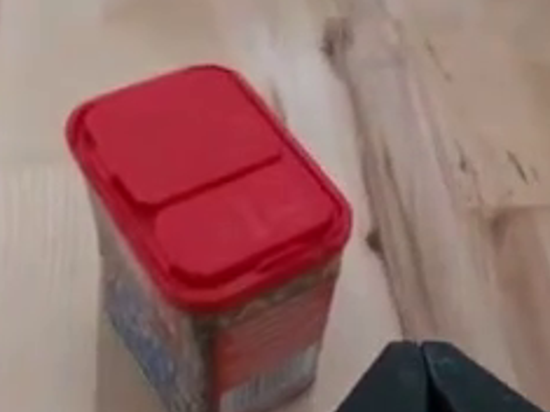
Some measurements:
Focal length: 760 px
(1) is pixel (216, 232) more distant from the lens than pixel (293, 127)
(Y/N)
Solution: N
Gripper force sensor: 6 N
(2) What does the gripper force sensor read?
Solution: The gripper force sensor reads 6 N.
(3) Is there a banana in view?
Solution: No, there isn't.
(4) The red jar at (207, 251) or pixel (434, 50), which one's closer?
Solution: the red jar at (207, 251)
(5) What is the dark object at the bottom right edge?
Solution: Part of the gripper
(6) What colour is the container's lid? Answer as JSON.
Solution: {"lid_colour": "red"}
